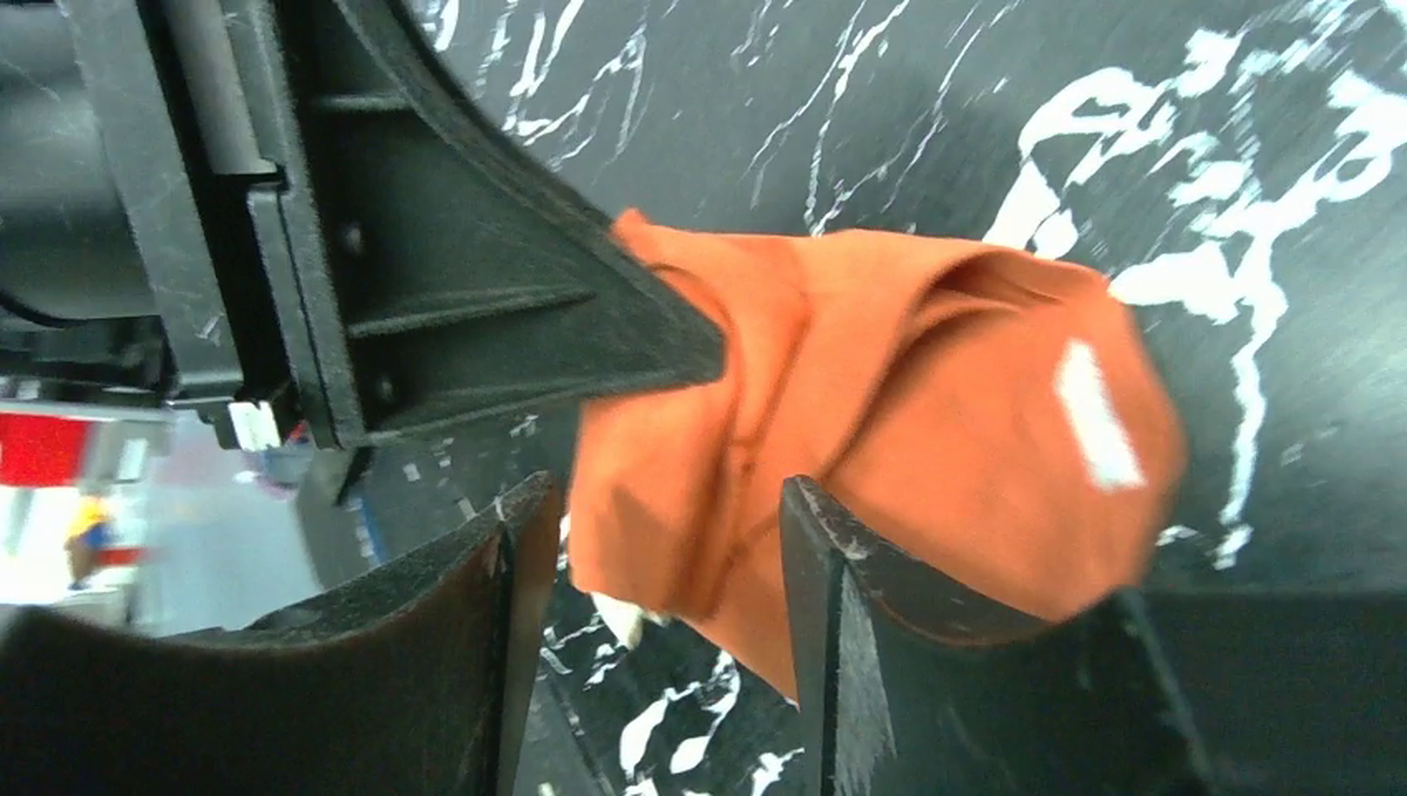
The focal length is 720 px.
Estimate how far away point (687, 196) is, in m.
0.21
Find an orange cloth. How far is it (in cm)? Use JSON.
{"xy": [939, 380], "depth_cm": 14.4}
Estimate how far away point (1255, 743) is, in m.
0.03
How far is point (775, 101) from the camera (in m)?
0.19
